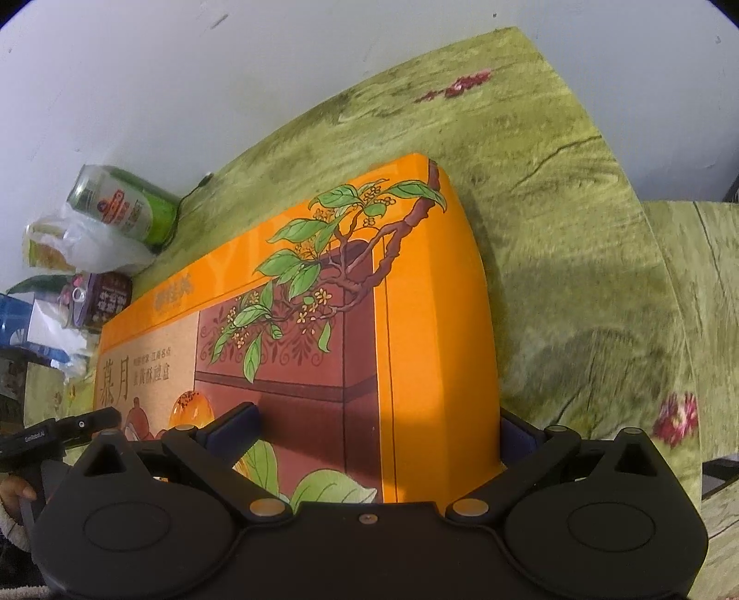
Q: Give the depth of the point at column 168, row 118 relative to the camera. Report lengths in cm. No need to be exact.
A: Approximately 28 cm.
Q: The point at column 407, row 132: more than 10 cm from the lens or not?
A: yes
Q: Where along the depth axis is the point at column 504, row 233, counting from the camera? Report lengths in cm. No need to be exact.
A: I'd estimate 18 cm.
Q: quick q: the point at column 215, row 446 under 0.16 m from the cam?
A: yes
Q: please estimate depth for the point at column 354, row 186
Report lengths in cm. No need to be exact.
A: That's 14 cm.
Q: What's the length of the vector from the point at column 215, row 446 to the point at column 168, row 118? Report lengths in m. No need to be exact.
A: Looks like 0.37 m.
